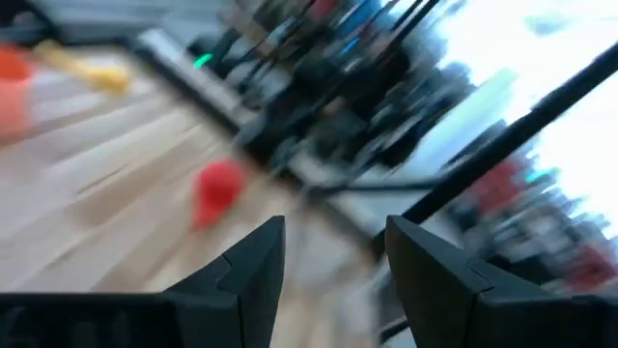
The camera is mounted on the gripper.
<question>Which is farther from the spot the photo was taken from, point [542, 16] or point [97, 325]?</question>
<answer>Point [542, 16]</answer>
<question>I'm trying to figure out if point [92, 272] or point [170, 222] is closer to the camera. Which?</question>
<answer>Point [92, 272]</answer>
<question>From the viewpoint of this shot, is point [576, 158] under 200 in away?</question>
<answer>Yep</answer>
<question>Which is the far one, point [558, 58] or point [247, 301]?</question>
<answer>Point [558, 58]</answer>
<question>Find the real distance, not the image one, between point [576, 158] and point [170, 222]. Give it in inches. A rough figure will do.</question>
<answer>Approximately 157 in</answer>
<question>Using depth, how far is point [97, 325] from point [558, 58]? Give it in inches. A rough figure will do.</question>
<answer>Approximately 182 in</answer>
